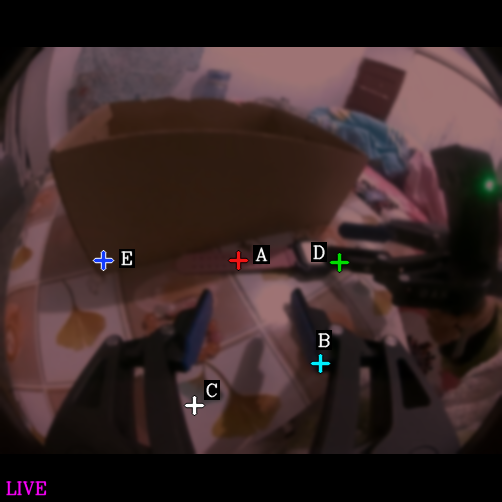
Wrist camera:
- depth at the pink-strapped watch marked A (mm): 178
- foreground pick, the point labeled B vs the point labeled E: point labeled B
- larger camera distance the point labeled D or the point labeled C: point labeled D
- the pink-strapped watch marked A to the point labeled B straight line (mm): 127
